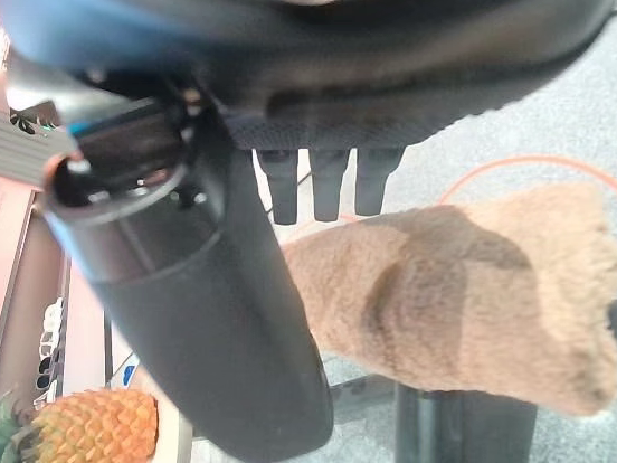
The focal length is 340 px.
What's the distance to pixel 271,133 from the camera position in millimetres? 61 mm
I want to know how far pixel 278,282 is from the camera. In millimetres, please. 70 mm
Straight-line distance, pixel 278,282 to pixel 265,237 in millimetres? 10 mm
Give me the depth of pixel 245,300. In millimetres, please. 64 mm
Would pixel 252,387 be more than 100 mm from the camera in this shot? (yes/no) No
